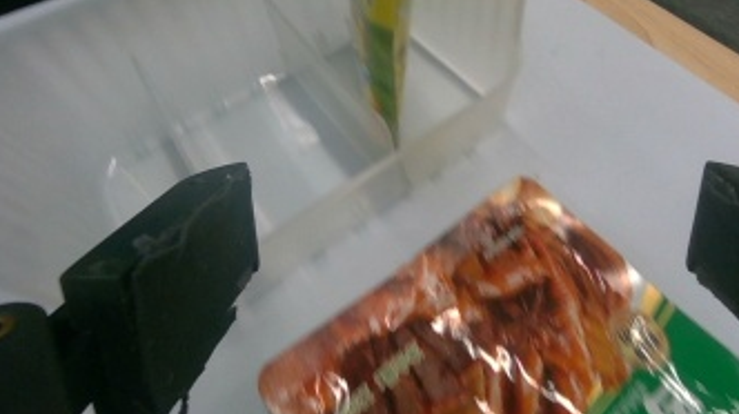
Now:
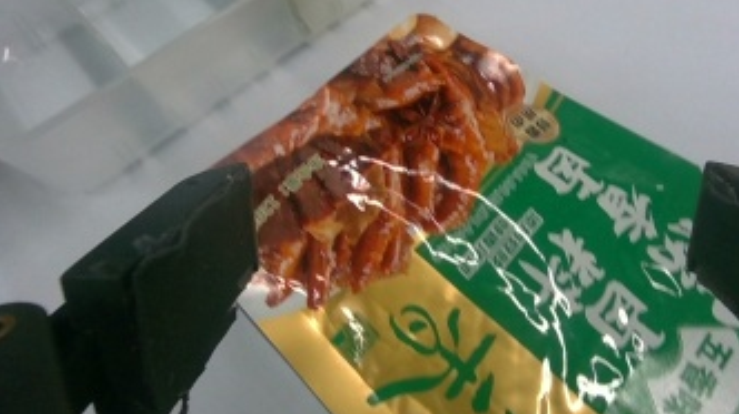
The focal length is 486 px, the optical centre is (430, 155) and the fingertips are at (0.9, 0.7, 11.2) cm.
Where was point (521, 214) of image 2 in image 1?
out of view
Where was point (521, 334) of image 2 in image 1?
out of view
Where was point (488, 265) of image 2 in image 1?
out of view
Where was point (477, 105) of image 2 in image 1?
[583, 308]
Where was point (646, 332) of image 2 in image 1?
out of view
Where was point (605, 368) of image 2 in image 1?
out of view
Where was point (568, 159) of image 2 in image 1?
[681, 397]
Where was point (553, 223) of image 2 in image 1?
out of view
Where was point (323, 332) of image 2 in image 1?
out of view
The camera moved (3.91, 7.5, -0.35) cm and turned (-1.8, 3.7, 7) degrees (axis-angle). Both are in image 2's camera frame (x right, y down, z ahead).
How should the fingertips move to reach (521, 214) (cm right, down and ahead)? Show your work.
Match in image 1: out of view, so can't triangulate
Depth: about 18.7 cm
Right of the camera = (x - centre x) * depth / focal length = (521 - 430) * 18.7 / 486 = 3.5 cm
Down from the camera = (y - centre y) * depth / focal length = (214 - 155) * 18.7 / 486 = 2.3 cm
Offset = (right, down, depth) - fingertips = (3.5, 2.3, 18.7) - (0.9, 0.7, 11.2) = (2.6, 1.6, 7.5) cm
Is that point where the fingertips would close? no
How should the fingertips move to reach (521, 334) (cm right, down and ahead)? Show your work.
Match in image 1: out of view, so can't triangulate
Depth: about 16.5 cm
Right of the camera = (x - centre x) * depth / focal length = (521 - 430) * 16.5 / 486 = 3.1 cm
Down from the camera = (y - centre y) * depth / focal length = (334 - 155) * 16.5 / 486 = 6.1 cm
Offset = (right, down, depth) - fingertips = (3.1, 6.1, 16.5) - (0.9, 0.7, 11.2) = (2.2, 5.4, 5.3) cm
Is that point where the fingertips would close? no
